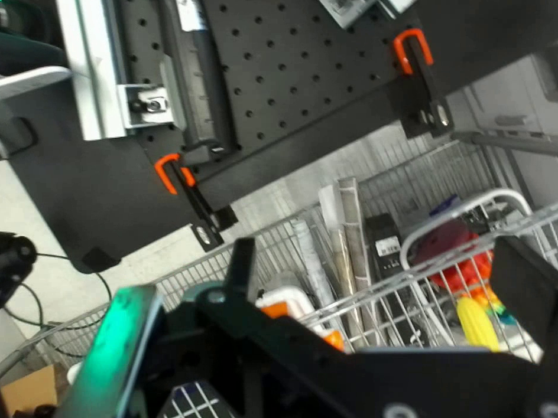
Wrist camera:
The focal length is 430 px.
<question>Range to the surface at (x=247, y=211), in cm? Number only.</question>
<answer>118.8</answer>
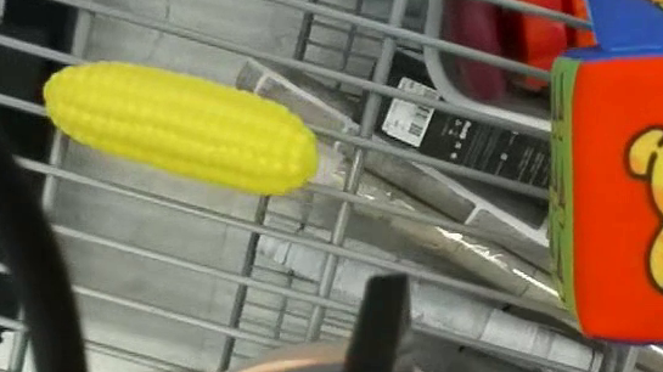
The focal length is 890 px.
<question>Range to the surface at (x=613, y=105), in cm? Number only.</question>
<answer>22.2</answer>
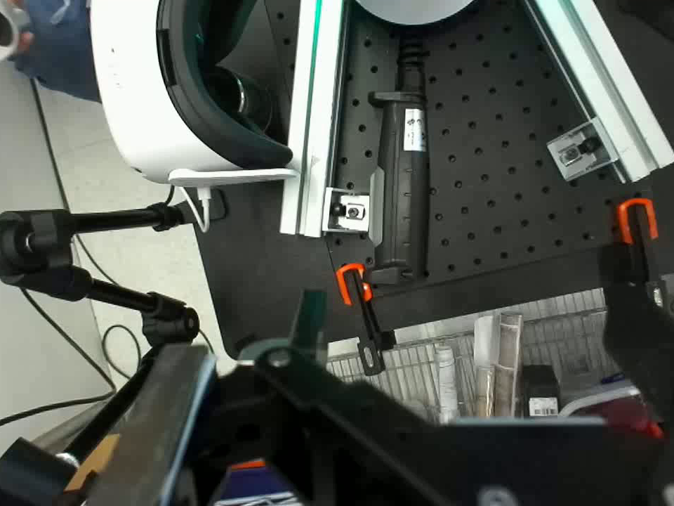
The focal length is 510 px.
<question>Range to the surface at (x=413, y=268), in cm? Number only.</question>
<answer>47.8</answer>
